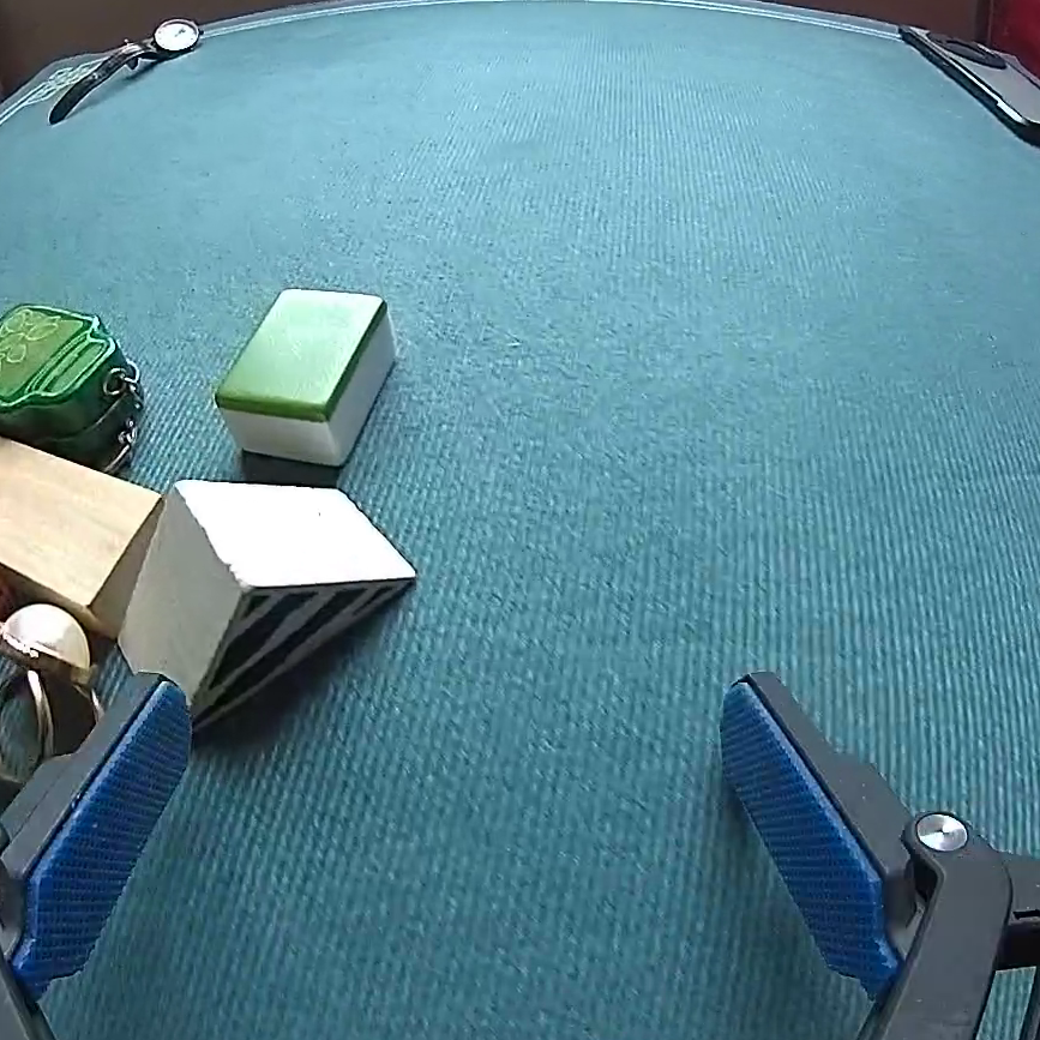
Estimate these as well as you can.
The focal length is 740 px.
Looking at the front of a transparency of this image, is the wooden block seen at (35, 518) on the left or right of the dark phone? left
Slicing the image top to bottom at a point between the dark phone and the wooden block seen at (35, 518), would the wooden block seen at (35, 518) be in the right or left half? left
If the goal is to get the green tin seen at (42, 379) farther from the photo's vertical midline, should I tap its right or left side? right
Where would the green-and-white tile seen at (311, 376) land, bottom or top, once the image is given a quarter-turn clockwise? top
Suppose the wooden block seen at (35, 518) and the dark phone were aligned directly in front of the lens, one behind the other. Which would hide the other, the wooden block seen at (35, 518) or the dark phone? the wooden block
